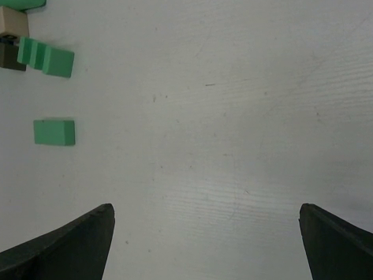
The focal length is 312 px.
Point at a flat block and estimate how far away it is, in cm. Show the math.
Location: (54, 132)
Endpoints: (54, 119), (54, 145)
Span in pixels = 145 - 119 = 26 px
Actual span: about 3.0 cm
Distance = focal length * actual span / span in pixels = 312 * 3.0 / 26 = 36.0 cm
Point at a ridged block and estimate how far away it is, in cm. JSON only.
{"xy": [45, 57], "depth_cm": 33.1}
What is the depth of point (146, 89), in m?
0.304
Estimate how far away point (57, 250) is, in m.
0.093
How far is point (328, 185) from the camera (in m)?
0.232
